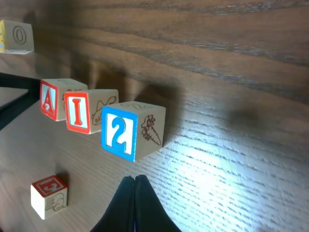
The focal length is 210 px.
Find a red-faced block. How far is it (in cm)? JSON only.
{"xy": [50, 195], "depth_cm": 22.4}
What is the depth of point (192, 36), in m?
0.119
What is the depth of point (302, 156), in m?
0.094
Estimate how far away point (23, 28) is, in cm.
23.1
